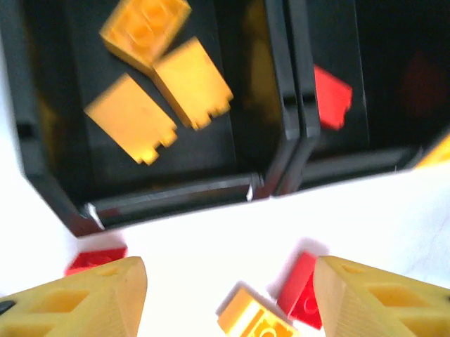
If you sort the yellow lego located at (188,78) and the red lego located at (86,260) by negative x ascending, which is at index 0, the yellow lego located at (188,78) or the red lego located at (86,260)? the yellow lego
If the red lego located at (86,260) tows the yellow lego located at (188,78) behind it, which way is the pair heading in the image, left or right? left
